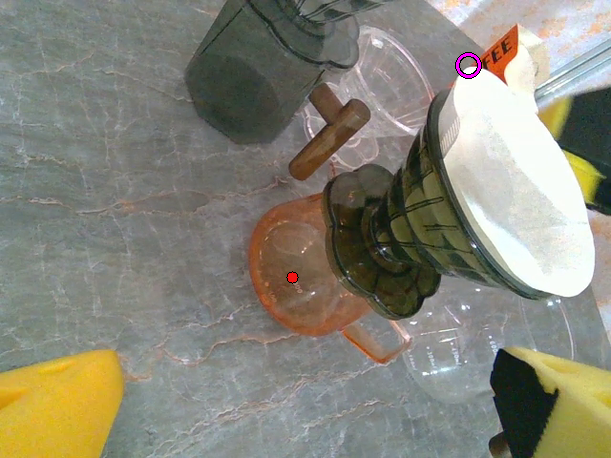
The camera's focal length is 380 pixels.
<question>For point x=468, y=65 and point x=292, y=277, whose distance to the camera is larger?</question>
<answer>Point x=468, y=65.</answer>
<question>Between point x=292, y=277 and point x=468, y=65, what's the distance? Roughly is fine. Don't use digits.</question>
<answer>Sixty centimetres.</answer>
